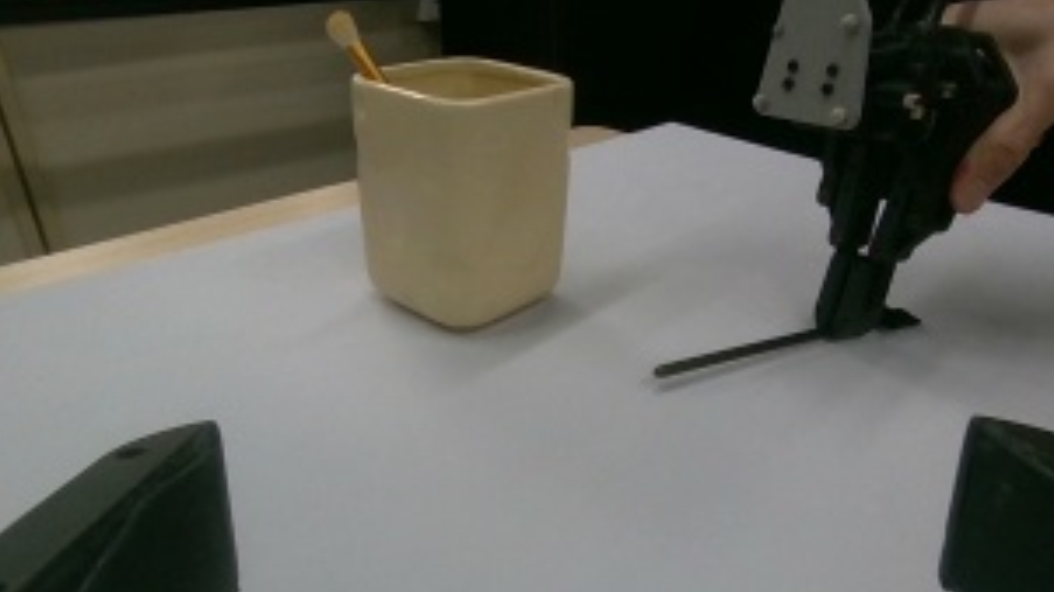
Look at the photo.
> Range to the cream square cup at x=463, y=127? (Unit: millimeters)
I'd estimate 314 millimeters.
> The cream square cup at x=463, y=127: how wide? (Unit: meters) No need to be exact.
0.10 meters, roughly.
